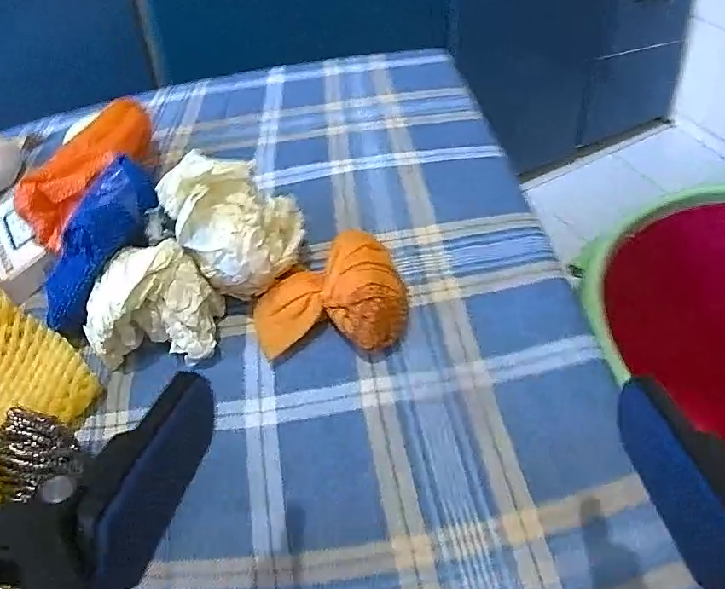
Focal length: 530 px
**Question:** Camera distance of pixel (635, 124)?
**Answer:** 1.187m

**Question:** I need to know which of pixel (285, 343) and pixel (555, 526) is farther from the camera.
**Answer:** pixel (285, 343)

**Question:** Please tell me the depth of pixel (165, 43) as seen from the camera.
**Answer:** 0.595m

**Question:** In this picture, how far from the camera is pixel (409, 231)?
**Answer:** 0.269m

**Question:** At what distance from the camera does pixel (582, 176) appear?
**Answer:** 1.140m

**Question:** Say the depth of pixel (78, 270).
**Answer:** 0.214m

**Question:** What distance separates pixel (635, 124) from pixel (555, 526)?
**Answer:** 1.319m

